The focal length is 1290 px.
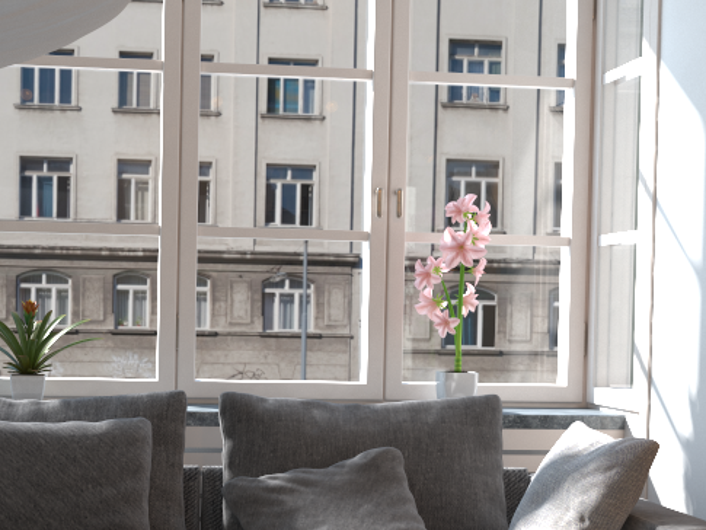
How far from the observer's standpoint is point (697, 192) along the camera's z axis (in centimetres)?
368

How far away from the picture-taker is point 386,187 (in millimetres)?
4288

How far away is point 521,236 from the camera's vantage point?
439 centimetres

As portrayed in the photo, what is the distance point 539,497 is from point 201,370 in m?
55.0

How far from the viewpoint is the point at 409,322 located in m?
54.4

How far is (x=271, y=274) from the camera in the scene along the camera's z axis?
189 feet

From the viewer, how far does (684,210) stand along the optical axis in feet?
12.3

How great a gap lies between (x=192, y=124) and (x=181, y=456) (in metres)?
1.18

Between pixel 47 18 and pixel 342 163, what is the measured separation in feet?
184

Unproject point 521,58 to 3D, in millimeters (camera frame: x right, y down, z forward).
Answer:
(6880, -8420, 54329)

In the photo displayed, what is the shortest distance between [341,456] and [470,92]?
2045 inches

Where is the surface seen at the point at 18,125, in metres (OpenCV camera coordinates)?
(-15.37, -6.39, 58.62)

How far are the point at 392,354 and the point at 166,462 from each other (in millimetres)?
1047

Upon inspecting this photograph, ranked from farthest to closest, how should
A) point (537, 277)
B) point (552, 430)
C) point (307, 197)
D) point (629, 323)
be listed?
1. point (307, 197)
2. point (537, 277)
3. point (629, 323)
4. point (552, 430)

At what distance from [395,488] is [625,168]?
86.6ft

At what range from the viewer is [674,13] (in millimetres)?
3876

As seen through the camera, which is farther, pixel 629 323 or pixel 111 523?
pixel 629 323

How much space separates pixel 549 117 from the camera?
5402 cm

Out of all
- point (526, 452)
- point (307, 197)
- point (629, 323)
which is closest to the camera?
point (526, 452)

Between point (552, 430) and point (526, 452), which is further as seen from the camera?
point (526, 452)

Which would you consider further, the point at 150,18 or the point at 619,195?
the point at 150,18

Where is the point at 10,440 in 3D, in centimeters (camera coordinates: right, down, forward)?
(-89, 46, 329)

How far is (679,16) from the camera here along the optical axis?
3.85 m
